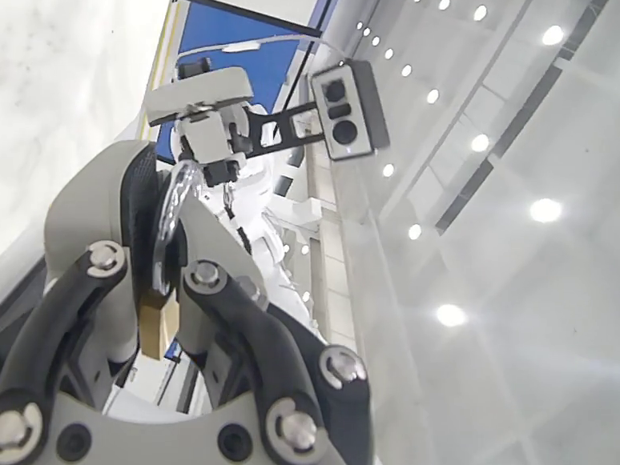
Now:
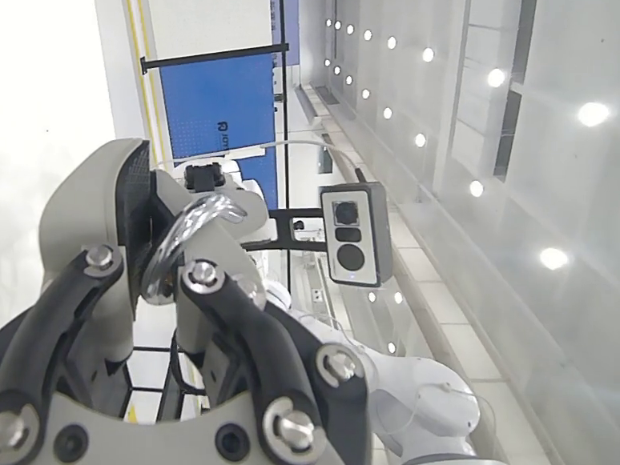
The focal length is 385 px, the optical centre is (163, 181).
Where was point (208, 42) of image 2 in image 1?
out of view
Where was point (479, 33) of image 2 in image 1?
[486, 95]
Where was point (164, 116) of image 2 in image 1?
[176, 51]
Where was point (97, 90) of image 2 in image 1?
[159, 8]
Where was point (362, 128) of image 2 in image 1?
hidden
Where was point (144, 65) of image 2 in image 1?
out of view
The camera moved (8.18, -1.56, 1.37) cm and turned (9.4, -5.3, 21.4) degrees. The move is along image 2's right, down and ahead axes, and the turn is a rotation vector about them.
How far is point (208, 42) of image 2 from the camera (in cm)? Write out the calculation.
Same point in image 1: out of view, so can't triangulate
Estimated depth ≈ 322.1 cm
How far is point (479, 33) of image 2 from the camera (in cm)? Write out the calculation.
Same point in image 1: (486, 95)
Lens distortion: too large to triangulate
Estimated depth ≈ 457.7 cm
